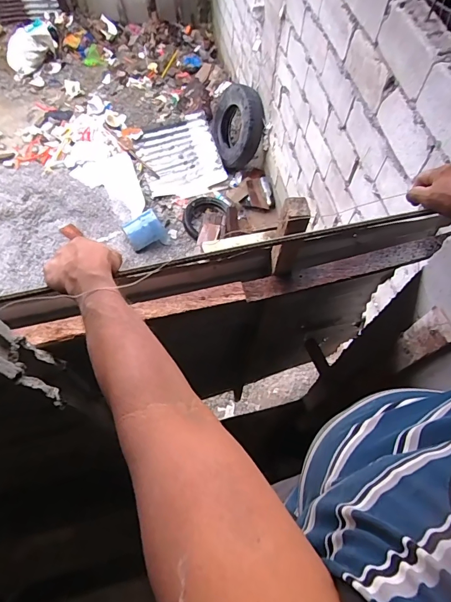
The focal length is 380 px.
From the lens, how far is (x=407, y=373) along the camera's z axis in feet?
3.364

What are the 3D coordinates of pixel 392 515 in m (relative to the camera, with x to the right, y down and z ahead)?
(0.098, 0.126, 0.225)

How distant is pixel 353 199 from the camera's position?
2.072 metres

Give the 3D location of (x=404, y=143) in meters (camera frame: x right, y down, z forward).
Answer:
(0.762, -0.671, 1.583)

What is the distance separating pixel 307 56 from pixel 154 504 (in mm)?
2669

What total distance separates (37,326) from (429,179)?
30.58 inches

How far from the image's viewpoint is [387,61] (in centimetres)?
159.3

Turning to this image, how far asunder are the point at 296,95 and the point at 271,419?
85.15 inches

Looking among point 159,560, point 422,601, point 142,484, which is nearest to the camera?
point 422,601

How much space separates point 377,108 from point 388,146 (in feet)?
0.613

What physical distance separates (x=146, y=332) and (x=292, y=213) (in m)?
0.416

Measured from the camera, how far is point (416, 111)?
146.9 centimetres

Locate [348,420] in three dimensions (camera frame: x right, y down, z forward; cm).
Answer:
(14.2, 13.7, 44.0)

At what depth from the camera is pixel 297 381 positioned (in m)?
2.592

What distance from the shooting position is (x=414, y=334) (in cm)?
93.3

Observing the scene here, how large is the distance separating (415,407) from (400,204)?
1.557 m

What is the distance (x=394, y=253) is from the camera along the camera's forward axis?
35.66 inches

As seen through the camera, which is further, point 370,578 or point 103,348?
point 103,348

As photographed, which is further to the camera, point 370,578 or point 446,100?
point 446,100

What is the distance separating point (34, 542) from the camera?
1.109 meters

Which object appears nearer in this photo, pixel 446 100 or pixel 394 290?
pixel 446 100

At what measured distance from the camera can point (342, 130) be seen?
2.083 m

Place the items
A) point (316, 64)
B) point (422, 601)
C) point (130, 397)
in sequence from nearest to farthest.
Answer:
point (422, 601), point (130, 397), point (316, 64)
